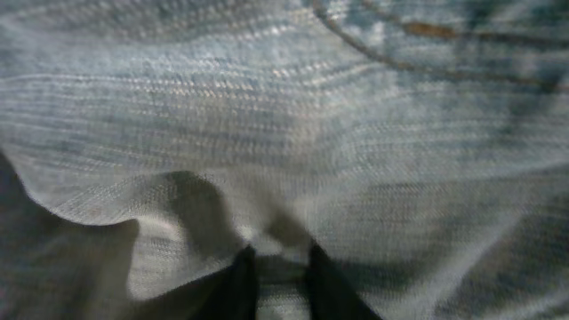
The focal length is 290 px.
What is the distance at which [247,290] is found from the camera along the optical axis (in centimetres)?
7.5

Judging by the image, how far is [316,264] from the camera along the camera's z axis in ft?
0.272
